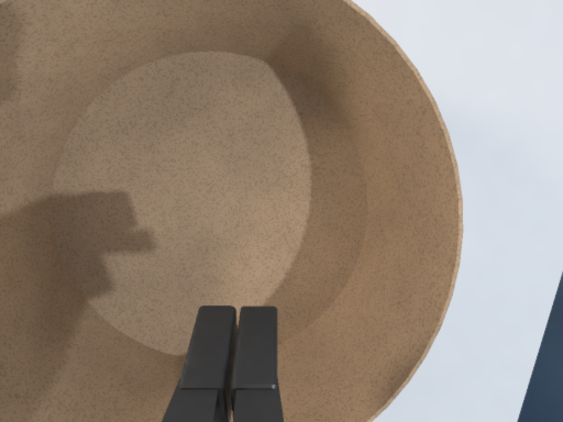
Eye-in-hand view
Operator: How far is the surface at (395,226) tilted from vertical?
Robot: 3°
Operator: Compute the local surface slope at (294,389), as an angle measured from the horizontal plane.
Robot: 88°
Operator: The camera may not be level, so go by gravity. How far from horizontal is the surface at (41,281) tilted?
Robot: 86°
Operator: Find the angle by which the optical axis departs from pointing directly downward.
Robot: 9°
